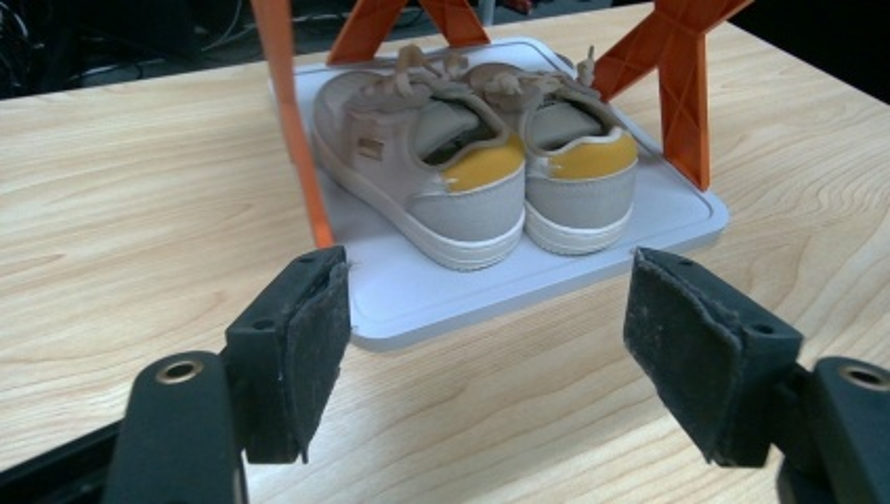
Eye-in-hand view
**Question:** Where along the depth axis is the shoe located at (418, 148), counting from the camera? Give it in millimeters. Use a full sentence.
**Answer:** Measured from the camera, the shoe located at (418, 148) is 214 mm away.

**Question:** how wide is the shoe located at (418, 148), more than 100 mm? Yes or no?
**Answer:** No.

